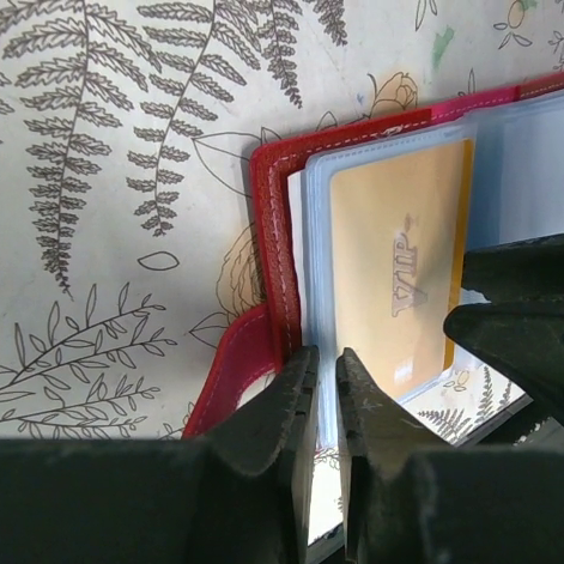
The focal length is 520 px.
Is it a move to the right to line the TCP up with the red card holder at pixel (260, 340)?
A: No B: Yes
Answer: A: No
